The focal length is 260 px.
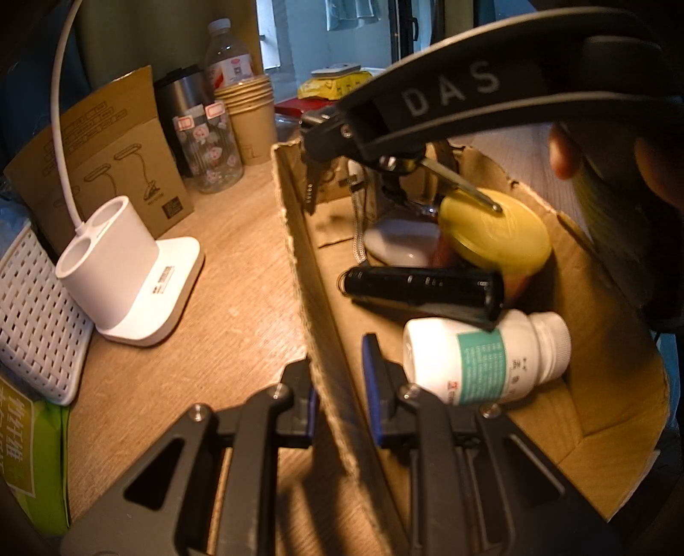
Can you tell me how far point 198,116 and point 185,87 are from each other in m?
0.10

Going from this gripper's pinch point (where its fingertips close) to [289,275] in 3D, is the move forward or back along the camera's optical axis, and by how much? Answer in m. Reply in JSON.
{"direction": "forward", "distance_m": 0.046}

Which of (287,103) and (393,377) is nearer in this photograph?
(393,377)

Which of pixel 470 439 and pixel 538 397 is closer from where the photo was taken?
pixel 470 439

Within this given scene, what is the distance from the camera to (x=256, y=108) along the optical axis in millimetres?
250

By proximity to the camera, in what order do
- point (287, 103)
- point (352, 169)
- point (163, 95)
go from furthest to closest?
point (287, 103) > point (163, 95) > point (352, 169)

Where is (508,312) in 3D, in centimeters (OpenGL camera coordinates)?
(7.0, -1.5, -9.2)

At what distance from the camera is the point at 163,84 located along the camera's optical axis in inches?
8.28

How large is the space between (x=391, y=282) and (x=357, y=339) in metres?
0.04

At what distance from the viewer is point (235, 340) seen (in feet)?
0.48

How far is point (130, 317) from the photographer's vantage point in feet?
0.47

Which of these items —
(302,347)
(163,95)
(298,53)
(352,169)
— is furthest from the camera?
(298,53)

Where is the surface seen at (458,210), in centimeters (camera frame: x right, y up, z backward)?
(5.3, 2.9, -10.5)

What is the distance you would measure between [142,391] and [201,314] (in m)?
0.07

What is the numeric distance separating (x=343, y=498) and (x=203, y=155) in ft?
1.02

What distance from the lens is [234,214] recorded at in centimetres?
23.6

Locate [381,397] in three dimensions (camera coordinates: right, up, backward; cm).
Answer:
(1.3, -3.8, -7.5)

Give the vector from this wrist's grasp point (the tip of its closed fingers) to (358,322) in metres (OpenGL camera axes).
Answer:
(0.011, 0.009, -0.014)

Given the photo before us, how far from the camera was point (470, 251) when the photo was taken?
8.9 cm

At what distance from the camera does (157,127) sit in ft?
0.56

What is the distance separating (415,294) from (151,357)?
17.0 cm

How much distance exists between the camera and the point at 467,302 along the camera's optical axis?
0.282 feet

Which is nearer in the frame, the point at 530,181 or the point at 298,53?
the point at 530,181

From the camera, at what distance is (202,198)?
0.27 metres

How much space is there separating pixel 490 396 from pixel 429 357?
1.24 inches

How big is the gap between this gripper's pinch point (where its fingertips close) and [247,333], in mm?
58

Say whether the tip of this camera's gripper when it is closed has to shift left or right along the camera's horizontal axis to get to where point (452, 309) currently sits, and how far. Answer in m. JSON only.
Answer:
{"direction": "right", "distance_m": 0.043}
